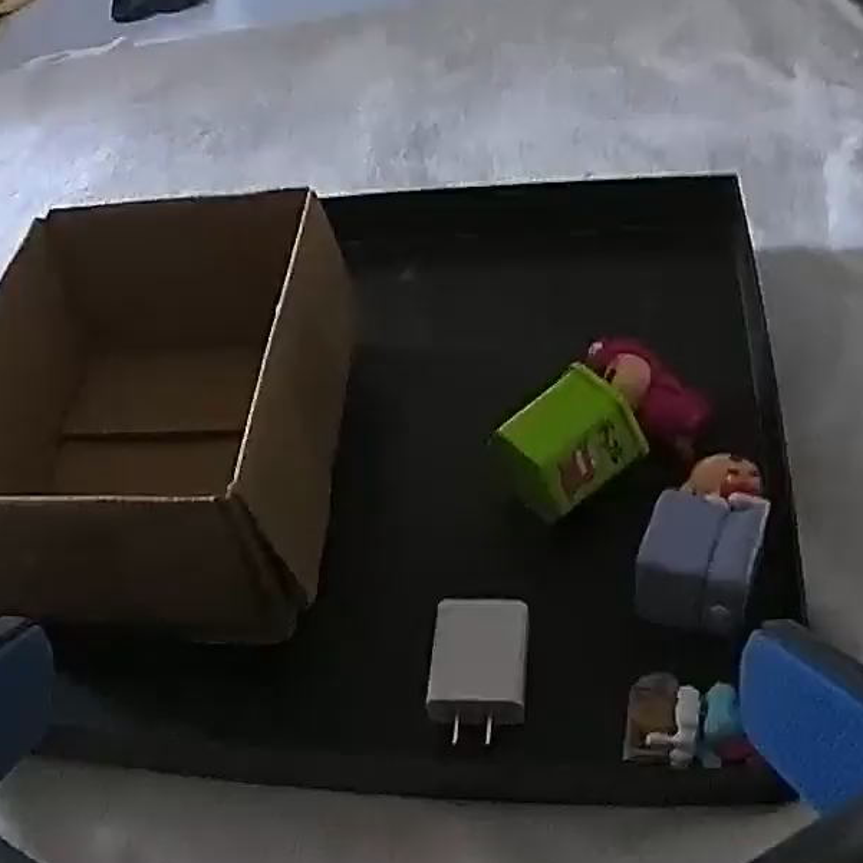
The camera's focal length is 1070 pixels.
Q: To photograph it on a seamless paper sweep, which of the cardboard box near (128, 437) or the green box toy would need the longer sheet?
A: the cardboard box
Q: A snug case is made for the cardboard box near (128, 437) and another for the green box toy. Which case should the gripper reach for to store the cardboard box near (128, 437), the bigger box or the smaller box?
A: the bigger box
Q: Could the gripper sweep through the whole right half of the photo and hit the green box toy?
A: yes
